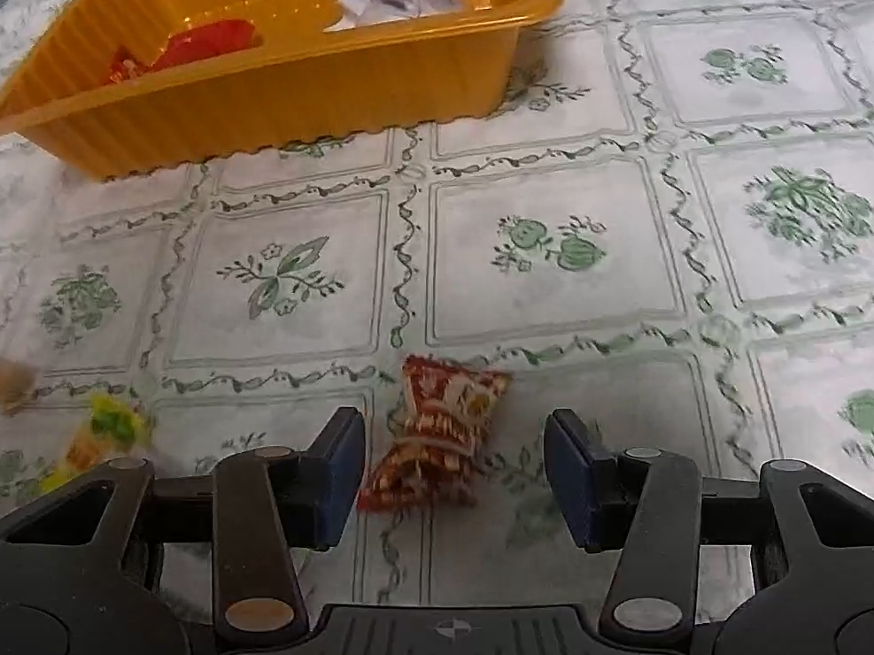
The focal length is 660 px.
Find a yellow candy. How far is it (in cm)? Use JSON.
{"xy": [105, 432], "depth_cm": 20.2}
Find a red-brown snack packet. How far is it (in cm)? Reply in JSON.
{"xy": [440, 432], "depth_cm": 18.2}
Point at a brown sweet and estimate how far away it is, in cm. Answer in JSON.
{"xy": [4, 385], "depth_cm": 22.6}
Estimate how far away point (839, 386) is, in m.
0.172
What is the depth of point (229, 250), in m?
0.260
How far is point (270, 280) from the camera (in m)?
0.245
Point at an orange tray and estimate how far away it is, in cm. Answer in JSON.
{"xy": [277, 112], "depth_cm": 26.6}
